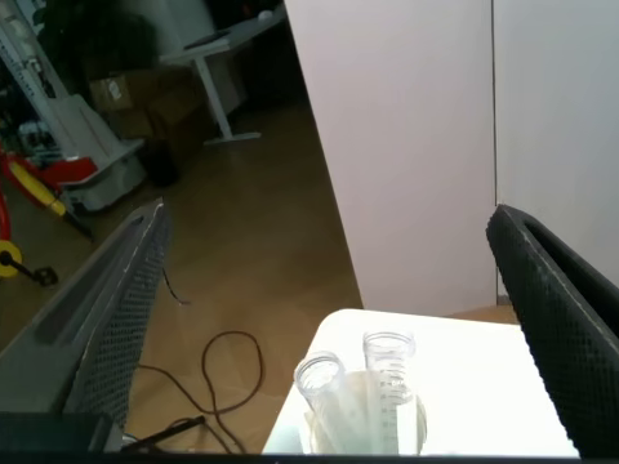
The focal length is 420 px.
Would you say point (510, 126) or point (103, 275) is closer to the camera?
point (103, 275)

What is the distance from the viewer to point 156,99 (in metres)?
2.807

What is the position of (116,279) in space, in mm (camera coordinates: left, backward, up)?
(40, -84, -10)

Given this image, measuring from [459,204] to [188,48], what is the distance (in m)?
2.447

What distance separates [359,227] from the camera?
1149 mm

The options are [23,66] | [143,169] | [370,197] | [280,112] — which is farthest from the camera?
[280,112]

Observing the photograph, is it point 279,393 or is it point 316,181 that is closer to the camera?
point 279,393

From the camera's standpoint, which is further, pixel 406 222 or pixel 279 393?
pixel 279 393

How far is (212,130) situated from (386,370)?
327.3 centimetres

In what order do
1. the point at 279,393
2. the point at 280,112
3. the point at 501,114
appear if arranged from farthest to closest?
the point at 280,112
the point at 279,393
the point at 501,114

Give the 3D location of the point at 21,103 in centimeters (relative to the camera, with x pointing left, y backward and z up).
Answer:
(196.4, -272.6, 87.5)

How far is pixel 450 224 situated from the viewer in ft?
3.731

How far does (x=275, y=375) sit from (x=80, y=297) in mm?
1357

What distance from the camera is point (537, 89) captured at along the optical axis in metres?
0.907

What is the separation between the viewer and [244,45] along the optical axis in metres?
3.144

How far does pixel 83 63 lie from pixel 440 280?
2.654m

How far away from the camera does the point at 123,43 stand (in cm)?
280.5

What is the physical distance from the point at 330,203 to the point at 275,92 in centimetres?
159.5

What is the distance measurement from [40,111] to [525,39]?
98.15 inches

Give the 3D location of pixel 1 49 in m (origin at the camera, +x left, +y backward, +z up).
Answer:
(1.657, -2.146, 0.984)

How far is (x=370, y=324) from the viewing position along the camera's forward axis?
422 mm

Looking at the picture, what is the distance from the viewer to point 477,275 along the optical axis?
1222 mm

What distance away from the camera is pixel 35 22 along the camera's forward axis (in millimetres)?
2569
